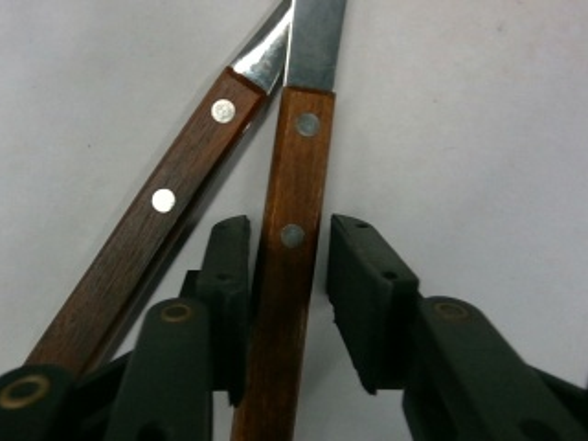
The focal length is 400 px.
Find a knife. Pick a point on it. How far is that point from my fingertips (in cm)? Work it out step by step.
Where the fingertips would meet: pixel (290, 247), depth ≈ 11.4 cm
Knife: pixel (101, 307), depth ≈ 10.3 cm
Forward = object depth - fingertip depth = 10.3 - 11.4 = -1.1 cm
Right of the fingertips ≈ -5.0 cm
Down from the fingertips ≈ 1.5 cm
Distance = √(forward² + right² + down²) = √((-1.1)² + (-5.0)² + 1.5²) = 5.3 cm
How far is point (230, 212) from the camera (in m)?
0.110
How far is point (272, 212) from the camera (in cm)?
10.1
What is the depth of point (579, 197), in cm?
11.0
